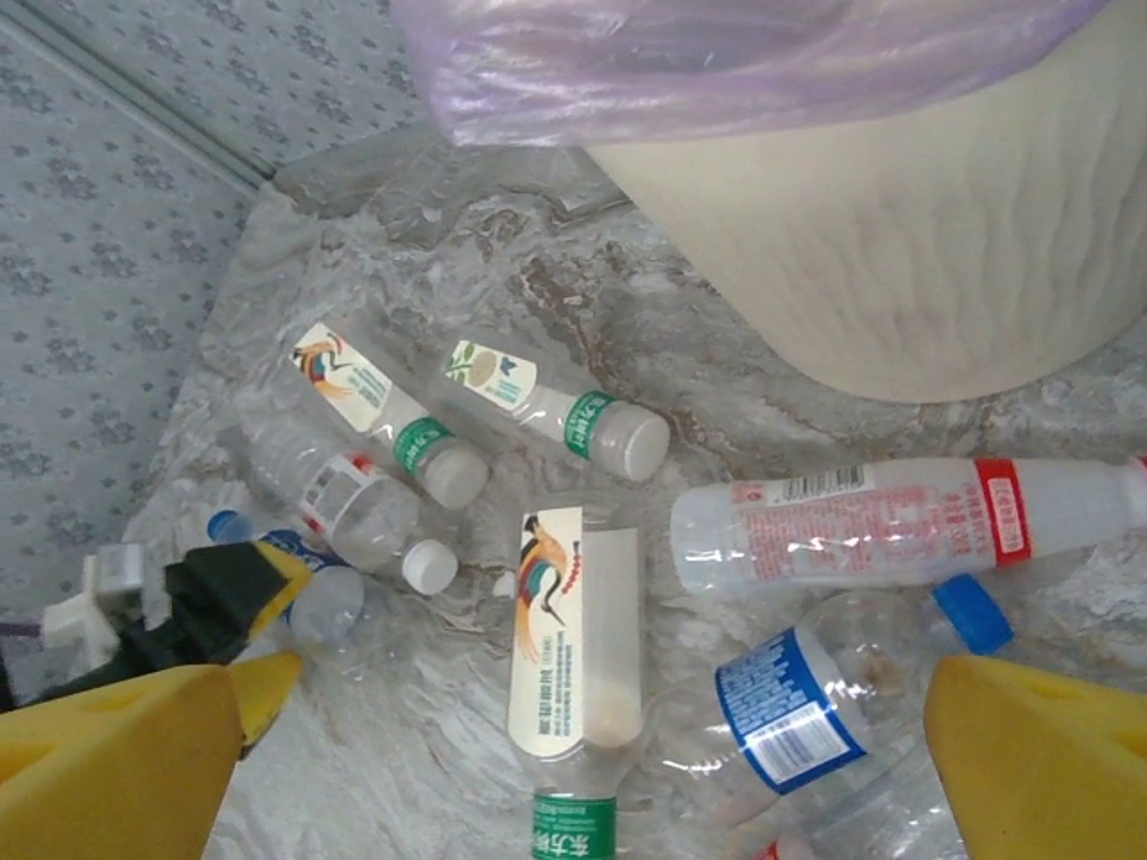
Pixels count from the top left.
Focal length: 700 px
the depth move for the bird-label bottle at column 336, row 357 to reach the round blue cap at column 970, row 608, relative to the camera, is closer
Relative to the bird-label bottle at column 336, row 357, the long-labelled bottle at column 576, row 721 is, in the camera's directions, 18.1 cm right, 18.9 cm down and 20.5 cm back.
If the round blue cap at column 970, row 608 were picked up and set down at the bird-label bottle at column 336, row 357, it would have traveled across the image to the left.
